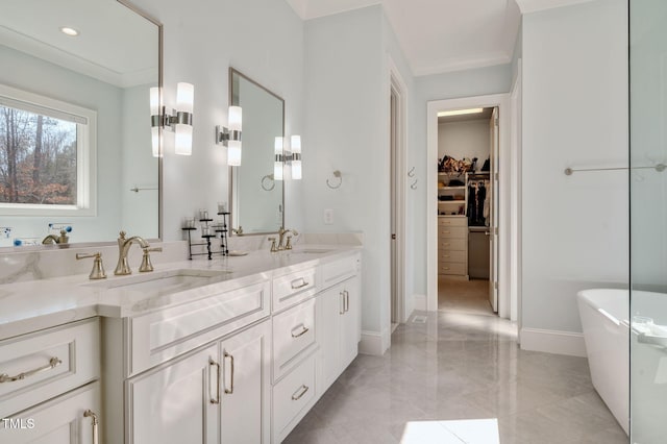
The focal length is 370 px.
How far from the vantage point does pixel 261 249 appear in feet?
8.21

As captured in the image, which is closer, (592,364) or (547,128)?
(592,364)

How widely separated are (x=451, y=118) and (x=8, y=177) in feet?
21.1

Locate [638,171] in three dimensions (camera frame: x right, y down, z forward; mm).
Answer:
(1022, -170, 1232)

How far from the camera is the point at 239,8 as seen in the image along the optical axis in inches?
91.3

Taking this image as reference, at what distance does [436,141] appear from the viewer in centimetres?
439

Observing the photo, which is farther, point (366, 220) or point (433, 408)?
point (366, 220)

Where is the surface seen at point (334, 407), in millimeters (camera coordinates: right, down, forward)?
(3, 1073, 2131)

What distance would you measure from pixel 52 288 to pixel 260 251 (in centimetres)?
135

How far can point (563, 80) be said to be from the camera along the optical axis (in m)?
3.03

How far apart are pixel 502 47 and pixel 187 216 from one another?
369 cm

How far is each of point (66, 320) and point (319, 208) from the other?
7.79ft

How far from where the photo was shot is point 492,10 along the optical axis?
10.7 ft

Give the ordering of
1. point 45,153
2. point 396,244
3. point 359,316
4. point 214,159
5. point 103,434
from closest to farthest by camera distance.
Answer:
point 103,434 → point 45,153 → point 214,159 → point 359,316 → point 396,244

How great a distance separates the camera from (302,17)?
3152 mm

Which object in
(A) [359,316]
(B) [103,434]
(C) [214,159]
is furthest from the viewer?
(A) [359,316]

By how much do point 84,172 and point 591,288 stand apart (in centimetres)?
349

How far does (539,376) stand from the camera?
258 centimetres

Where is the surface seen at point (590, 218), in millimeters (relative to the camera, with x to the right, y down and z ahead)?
(2071, -29, 2963)

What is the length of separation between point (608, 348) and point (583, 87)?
2080 millimetres

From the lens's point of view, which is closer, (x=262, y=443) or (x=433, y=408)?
(x=262, y=443)

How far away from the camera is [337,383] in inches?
96.5

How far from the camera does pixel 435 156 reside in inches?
171
